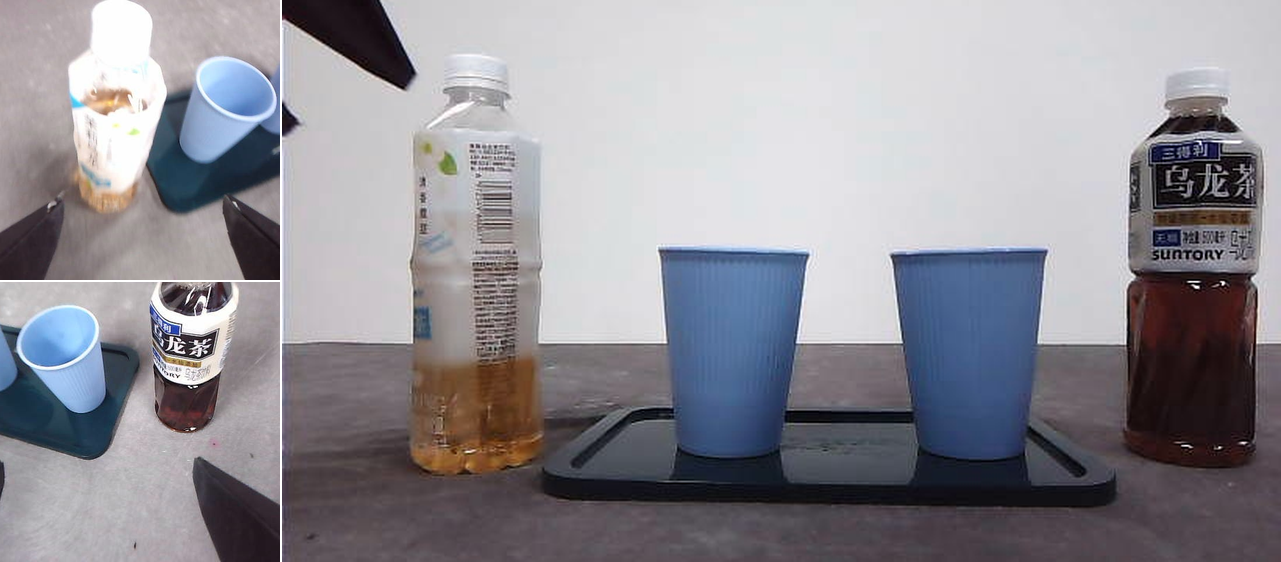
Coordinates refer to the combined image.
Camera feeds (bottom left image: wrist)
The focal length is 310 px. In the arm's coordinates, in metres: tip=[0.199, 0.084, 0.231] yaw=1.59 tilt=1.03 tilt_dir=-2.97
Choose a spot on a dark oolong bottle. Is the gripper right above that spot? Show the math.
Dark oolong bottle: at (191, 339)
Spot straight below the gripper: (153, 559)
Gap right in the picture ≈ 0.053 m
Gap up in the picture ≈ 0.111 m
Picture right, in the arm's axes = (cos(yaw), sin(yaw)) = (cos(1.59), sin(1.59)) = (-0.019, 1.000)
Picture up, in the arm's axes = (-sin(yaw), cos(yaw)) = (-1.000, -0.019)
Move = gap right × picture right + gap up × picture up = 0.053 × (-0.019, 1.000) + 0.111 × (-1.000, -0.019) = (-0.112, 0.051) m
New position = tip + move = (0.199, 0.084) + (-0.112, 0.051) = (0.087, 0.135) m
Distance to move = √((-0.112)² + 0.051²) = 0.123 m
Lined up (within 0.02 m)? 0.123 ≥ 0.02, so no
